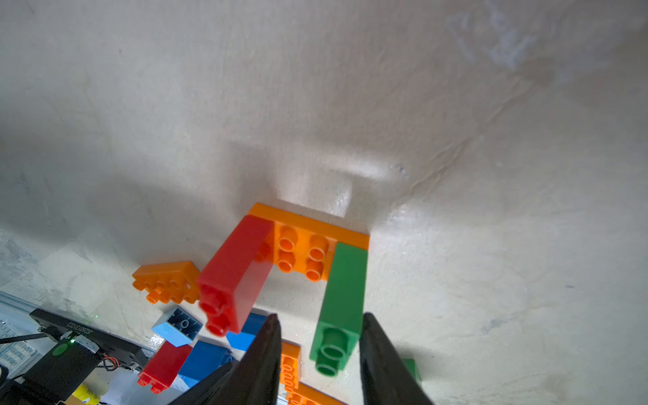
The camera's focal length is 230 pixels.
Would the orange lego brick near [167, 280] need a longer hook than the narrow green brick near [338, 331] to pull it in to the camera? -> yes
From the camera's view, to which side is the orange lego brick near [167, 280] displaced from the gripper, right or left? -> left
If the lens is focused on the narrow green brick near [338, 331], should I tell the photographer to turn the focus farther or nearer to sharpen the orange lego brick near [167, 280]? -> farther
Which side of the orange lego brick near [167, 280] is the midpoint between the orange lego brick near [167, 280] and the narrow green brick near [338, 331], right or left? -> right
